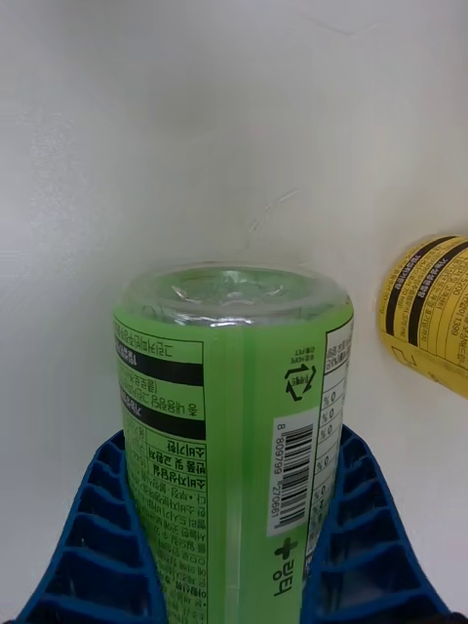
**Which of the spot at pixel 138,252 and the spot at pixel 383,271 is at the front, depth-wise? Reply in plain English.**
When the spot at pixel 138,252 and the spot at pixel 383,271 are compared by distance to the camera, the closer is the spot at pixel 138,252.

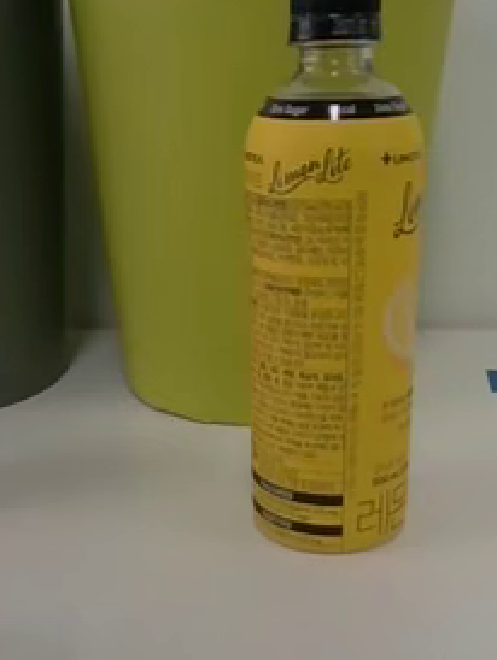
**Which of the spot at pixel 129,275 and the spot at pixel 365,46 is at the front, depth-wise? Reply in plain English.**
When the spot at pixel 129,275 and the spot at pixel 365,46 are compared by distance to the camera, the closer is the spot at pixel 365,46.

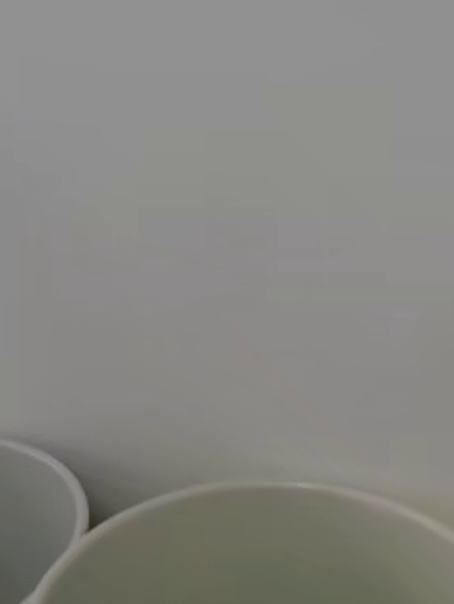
**Which of the spot at pixel 145,415 and the spot at pixel 337,255 is at the front, depth-wise? Reply in plain English.**
When the spot at pixel 145,415 and the spot at pixel 337,255 are compared by distance to the camera, the closer is the spot at pixel 337,255.

